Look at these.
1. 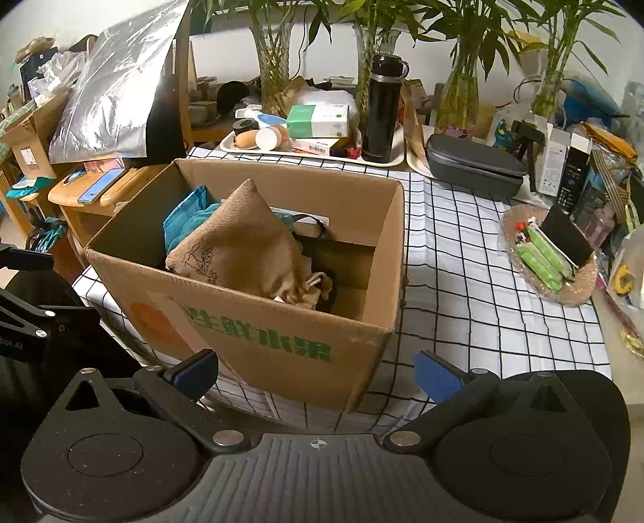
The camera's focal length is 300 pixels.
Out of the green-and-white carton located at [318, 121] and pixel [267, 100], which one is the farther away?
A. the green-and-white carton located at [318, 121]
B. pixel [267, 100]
B.
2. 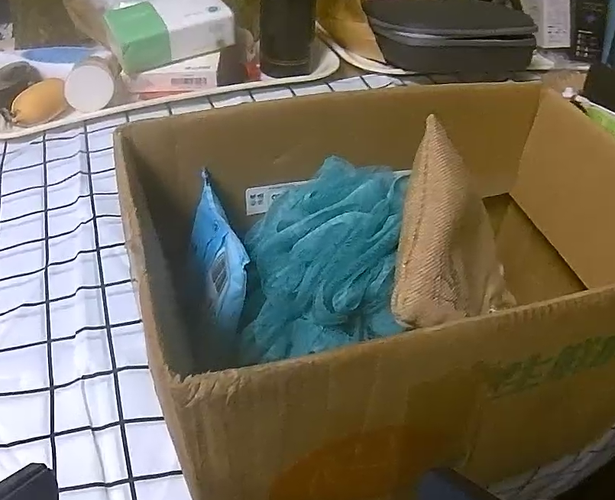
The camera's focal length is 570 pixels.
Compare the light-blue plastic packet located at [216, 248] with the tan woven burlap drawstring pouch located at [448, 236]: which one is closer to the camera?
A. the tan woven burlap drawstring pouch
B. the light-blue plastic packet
A.
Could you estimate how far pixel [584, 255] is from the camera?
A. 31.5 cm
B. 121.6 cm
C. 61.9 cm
A.
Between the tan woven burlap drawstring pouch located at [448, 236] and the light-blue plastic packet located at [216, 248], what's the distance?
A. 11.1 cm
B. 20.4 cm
A.
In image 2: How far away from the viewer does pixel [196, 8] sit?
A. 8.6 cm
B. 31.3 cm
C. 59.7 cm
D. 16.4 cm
C.
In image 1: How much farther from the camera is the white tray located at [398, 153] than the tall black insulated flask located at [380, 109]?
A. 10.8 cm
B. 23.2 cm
A.
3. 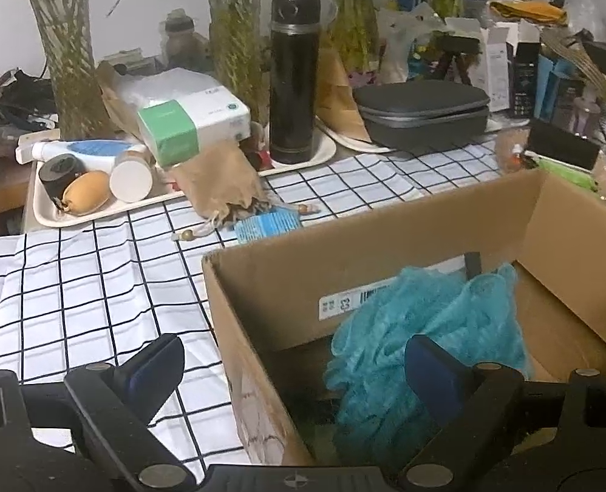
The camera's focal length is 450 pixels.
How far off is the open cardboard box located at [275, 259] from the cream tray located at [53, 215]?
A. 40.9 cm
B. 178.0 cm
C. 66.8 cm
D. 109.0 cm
A.
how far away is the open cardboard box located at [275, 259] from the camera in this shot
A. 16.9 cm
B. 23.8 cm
B.
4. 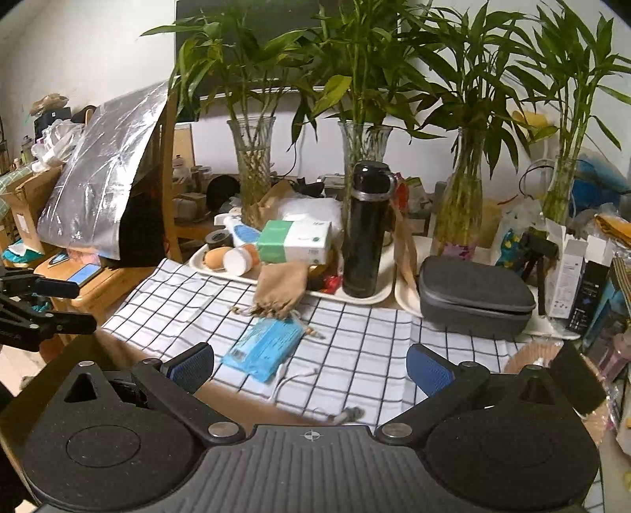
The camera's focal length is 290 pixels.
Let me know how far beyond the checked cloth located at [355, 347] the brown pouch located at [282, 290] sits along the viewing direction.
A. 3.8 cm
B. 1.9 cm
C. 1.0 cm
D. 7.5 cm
D.
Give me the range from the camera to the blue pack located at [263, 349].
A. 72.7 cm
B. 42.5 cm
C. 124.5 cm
B.
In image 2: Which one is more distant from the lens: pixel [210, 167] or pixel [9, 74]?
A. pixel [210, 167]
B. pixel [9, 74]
B.
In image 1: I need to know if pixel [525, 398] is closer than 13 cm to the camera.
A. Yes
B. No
A.
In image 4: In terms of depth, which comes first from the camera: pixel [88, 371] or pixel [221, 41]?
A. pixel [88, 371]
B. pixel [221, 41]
A.
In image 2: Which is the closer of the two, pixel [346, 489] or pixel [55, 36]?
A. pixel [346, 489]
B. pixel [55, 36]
A.
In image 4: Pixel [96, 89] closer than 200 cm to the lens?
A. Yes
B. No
A.
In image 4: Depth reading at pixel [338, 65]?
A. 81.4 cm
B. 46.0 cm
B.
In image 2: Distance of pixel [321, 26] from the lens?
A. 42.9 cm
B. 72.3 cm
B.
